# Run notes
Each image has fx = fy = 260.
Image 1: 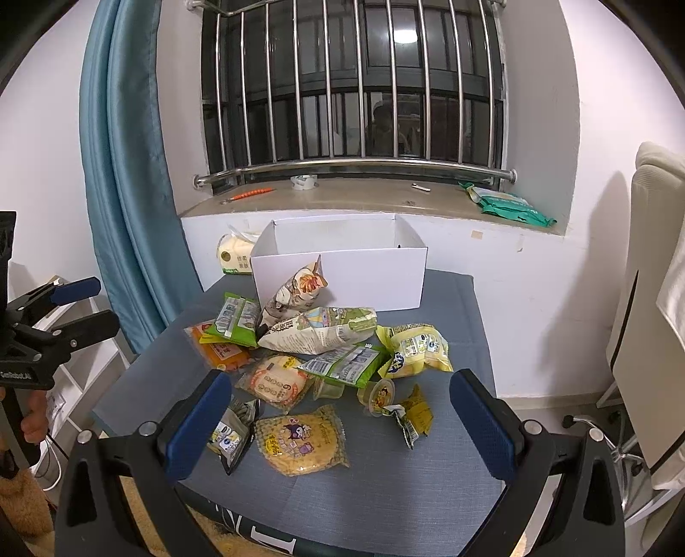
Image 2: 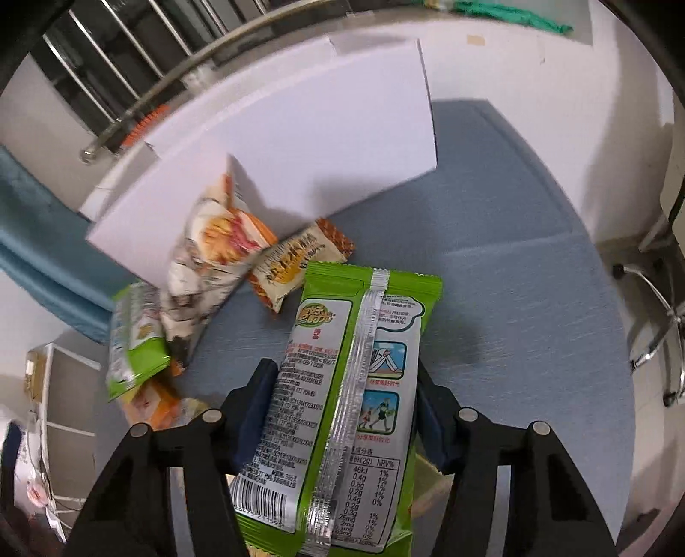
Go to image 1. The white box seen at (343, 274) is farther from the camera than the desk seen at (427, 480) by 0.213 m.
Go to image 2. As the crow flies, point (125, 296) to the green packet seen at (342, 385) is 0.260 m.
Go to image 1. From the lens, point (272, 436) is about 0.256 m away.
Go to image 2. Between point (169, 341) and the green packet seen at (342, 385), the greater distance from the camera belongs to point (169, 341).
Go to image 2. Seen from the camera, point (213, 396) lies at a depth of 0.181 m.
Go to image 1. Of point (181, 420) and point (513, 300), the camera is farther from point (513, 300).
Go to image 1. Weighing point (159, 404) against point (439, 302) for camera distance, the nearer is point (159, 404).
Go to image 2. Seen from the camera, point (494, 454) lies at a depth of 0.056 m.
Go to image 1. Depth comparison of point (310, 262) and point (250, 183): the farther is point (250, 183).
